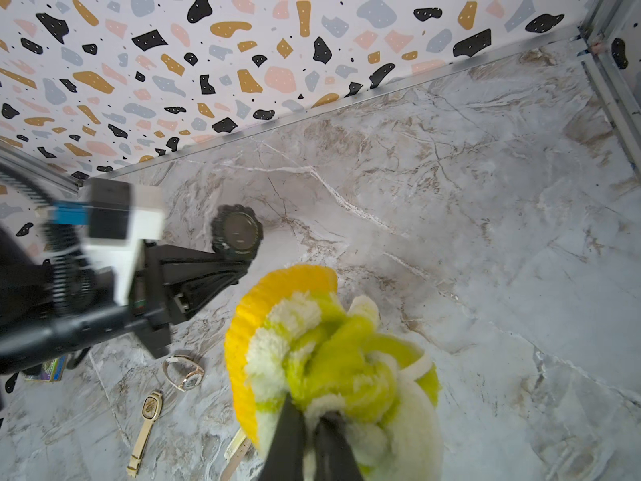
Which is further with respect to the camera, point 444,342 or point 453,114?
point 453,114

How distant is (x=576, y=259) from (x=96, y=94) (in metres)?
0.829

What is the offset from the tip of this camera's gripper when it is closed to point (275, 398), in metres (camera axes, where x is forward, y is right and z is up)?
(-0.012, -0.011, 0.004)

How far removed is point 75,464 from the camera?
0.449 m

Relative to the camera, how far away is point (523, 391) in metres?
0.301

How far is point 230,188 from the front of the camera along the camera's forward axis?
54.2 cm

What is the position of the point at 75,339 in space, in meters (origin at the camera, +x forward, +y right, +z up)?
(0.214, -0.202, -0.076)

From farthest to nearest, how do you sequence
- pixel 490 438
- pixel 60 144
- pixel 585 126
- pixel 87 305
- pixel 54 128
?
pixel 60 144 > pixel 54 128 > pixel 585 126 > pixel 490 438 > pixel 87 305

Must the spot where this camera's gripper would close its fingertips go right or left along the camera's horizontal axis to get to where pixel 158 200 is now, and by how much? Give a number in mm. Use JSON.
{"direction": "left", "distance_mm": 117}

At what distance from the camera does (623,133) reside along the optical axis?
35.5 centimetres

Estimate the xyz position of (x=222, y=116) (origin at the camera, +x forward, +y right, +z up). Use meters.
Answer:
(0.585, -0.217, 0.257)

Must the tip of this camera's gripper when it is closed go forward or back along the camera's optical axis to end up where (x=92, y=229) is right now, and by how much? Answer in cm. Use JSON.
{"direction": "forward", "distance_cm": 8.1}

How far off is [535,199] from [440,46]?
291mm

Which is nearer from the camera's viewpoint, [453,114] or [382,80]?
[453,114]

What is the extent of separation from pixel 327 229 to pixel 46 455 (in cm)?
64.3

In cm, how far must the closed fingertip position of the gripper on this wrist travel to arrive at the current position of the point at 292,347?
2.2

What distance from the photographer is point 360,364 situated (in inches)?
3.28

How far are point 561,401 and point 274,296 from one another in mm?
358

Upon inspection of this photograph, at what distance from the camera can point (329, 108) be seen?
536 mm

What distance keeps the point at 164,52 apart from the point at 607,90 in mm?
678

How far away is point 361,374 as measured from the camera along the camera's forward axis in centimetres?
8.1

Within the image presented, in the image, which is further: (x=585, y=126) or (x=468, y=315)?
(x=585, y=126)

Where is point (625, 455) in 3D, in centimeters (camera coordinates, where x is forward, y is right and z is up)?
(26.5, 28.5, -18.8)

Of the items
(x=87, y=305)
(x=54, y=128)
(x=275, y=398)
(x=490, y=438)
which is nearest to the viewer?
(x=275, y=398)

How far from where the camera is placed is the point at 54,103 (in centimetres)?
53.3

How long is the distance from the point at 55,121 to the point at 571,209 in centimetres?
95.3

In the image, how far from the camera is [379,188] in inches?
17.12
